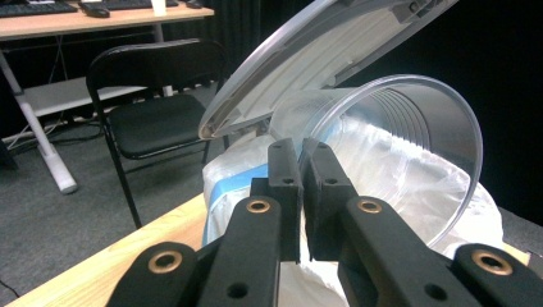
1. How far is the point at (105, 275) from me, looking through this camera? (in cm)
Around 39.5 centimeters.
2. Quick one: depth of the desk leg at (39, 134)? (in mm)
I'd estimate 1425 millimeters.
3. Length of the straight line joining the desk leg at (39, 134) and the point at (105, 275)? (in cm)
Looks like 143.8 centimeters.
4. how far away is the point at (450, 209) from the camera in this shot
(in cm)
Looks like 18.6 centimeters.
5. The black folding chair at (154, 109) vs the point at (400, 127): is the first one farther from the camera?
Yep.
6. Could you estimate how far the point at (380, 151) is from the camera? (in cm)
The camera is 19.7 centimeters from the point at (380, 151).
